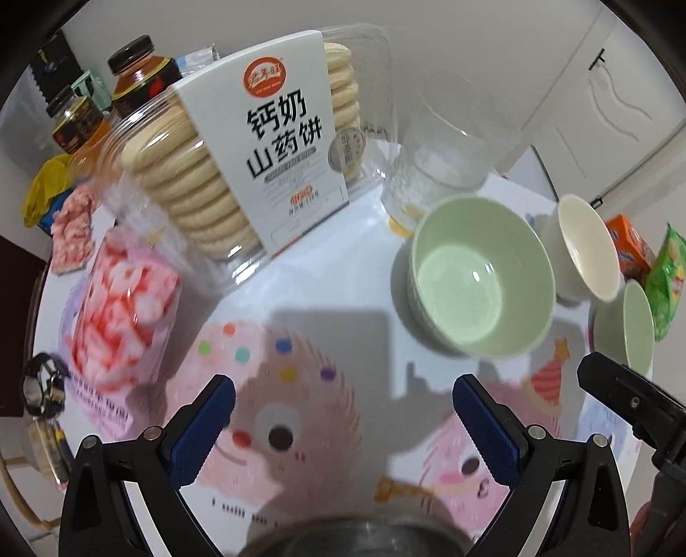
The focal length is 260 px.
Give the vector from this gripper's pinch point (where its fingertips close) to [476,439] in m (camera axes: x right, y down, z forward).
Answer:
(0.049, 0.017, -0.051)

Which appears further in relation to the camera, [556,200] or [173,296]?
[556,200]

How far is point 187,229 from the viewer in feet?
0.50

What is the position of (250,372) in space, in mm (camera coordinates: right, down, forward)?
(-70, 53, 182)

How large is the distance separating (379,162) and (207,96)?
6.63 inches

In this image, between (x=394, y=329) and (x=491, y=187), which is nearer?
(x=394, y=329)

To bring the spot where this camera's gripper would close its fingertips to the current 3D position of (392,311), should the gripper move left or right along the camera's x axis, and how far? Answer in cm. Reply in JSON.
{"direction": "right", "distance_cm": 3.6}

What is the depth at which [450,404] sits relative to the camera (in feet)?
0.60

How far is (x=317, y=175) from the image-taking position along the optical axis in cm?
15.9

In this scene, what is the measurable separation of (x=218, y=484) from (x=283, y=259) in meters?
0.20

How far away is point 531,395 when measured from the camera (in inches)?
7.33

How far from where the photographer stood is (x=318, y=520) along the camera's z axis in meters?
0.15

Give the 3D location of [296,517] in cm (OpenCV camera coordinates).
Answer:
(-3.8, 17.3, 15.5)

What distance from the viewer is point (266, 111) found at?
103mm

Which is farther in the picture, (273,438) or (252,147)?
(273,438)

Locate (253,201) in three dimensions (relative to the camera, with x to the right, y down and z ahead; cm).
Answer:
(-5.5, -5.9, 14.3)

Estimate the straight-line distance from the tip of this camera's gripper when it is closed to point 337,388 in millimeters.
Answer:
60

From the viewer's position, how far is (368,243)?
0.21m

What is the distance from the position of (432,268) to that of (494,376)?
10.6 centimetres

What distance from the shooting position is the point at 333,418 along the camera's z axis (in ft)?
0.58

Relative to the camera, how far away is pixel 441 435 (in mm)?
177

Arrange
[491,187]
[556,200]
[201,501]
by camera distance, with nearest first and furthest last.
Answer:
[201,501] < [491,187] < [556,200]

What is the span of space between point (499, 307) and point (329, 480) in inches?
7.88

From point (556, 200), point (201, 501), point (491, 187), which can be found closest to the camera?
point (201, 501)

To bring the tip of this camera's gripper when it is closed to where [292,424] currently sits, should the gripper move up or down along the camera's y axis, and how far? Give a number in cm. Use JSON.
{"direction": "down", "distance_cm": 5.6}

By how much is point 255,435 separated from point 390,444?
4.00 inches

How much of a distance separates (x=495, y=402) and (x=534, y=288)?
149mm
